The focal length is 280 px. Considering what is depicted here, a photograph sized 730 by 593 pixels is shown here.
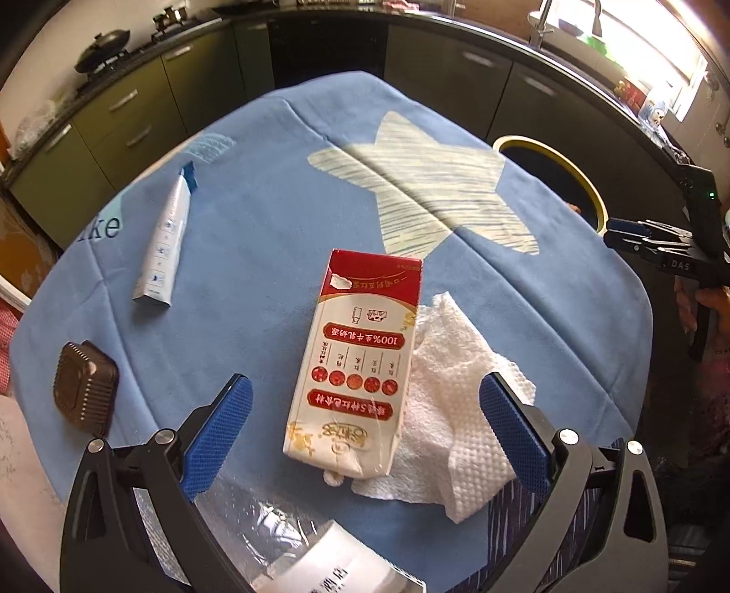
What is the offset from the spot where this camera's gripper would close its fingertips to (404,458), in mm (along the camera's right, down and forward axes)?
(24, 55, 10)

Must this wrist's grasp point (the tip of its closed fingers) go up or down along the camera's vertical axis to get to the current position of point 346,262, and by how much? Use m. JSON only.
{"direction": "up", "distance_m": 0.056}

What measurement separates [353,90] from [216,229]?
257mm

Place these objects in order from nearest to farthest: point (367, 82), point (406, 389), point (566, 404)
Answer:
point (406, 389)
point (566, 404)
point (367, 82)

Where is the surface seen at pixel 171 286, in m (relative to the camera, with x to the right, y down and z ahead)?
(-0.147, -0.011, 0.180)

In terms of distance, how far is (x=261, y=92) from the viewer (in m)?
1.10

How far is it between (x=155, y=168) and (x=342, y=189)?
0.21m

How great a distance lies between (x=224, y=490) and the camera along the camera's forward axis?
0.423 feet

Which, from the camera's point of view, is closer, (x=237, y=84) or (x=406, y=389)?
(x=406, y=389)

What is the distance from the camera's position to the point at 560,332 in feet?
0.60

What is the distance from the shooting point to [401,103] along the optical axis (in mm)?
298

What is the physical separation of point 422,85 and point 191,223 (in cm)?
86.6

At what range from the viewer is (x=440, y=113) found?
0.75m

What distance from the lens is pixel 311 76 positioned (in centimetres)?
88.6

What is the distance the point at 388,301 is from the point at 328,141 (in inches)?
8.27

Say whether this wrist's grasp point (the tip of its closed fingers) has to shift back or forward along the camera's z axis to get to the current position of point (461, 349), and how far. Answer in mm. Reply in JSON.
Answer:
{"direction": "forward", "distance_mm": 26}

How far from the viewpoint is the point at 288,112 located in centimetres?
26.3

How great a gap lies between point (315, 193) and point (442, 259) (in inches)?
4.71

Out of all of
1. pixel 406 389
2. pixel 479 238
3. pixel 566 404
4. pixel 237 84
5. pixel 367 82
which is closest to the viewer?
pixel 406 389

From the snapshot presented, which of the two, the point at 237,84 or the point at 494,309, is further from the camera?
the point at 237,84

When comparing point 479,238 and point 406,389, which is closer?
point 406,389

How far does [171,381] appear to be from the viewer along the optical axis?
0.15 meters

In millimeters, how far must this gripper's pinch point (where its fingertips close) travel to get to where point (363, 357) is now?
8

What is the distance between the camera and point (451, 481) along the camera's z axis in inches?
4.71

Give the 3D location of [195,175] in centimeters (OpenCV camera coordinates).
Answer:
(-16.6, -12.5, 22.3)

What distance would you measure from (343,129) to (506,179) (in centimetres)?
18.5

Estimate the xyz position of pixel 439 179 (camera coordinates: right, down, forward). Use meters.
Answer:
(0.073, -0.115, 0.243)
